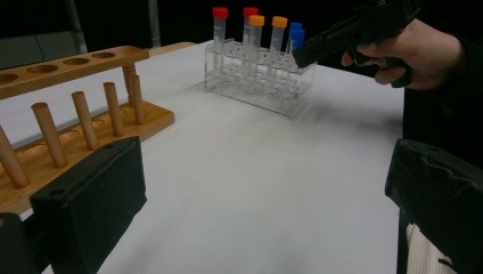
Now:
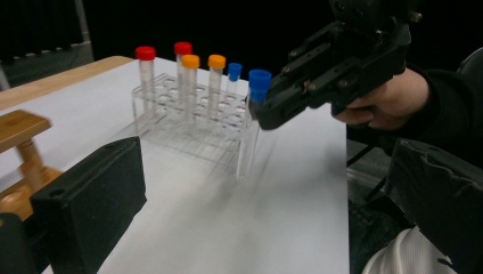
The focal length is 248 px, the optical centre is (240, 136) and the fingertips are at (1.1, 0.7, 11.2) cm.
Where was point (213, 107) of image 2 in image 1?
[273, 63]
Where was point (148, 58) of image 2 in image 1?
[222, 15]
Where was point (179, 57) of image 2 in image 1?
[246, 18]
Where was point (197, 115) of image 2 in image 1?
[259, 71]
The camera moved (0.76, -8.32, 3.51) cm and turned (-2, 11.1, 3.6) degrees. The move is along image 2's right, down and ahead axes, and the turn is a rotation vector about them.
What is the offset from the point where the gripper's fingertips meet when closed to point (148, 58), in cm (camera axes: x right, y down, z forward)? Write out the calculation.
In image 1: (222, 15)
Lens distortion: small
Without the rotation = (222, 15) rotated by (2, -11.1, -3.6) degrees = (163, 2)
Shift in y = 2 − 58 = -56 px
Pixels from centre = 2 − 136 = -134 px
Depth = (focal length × move down − pixels from centre × move ahead) ÷ shift = (248 × (-8.32) − (-134) × 3.51) ÷ (-56) = (-2063.36 − (-470.34)) ÷ (-56) = -1593.02 ÷ (-56) = 28.4 cm
Right of the camera = (x − centre x) × depth ÷ focal length = (148 − 240) × 28.4 ÷ 248 = -10.5 cm
Down from the camera = (y − centre y) × depth ÷ focal length = (58 − 136) × 28.4 ÷ 248 = -8.9 cm
From the fingertips = (right, down, depth) − fingertips = (-10.5, -8.9, 28.4) − (1.1, 0.7, 11.2) = (-11.6, -9.6, 17.2) cm
Would closing now pinch that exact spot? no
